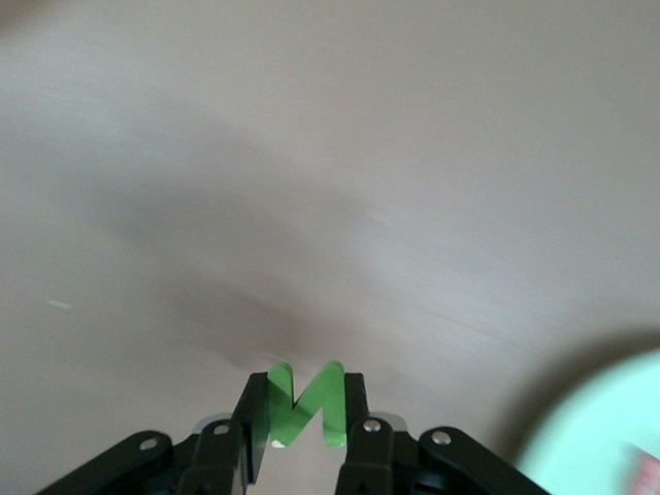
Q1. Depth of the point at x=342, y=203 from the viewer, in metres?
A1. 0.207 metres

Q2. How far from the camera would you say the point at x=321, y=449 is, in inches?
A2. 8.2 inches

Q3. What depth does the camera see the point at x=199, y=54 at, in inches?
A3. 8.1 inches

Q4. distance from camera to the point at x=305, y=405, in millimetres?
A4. 146 millimetres

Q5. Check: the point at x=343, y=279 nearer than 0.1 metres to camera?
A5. No

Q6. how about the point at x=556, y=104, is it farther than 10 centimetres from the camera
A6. Yes

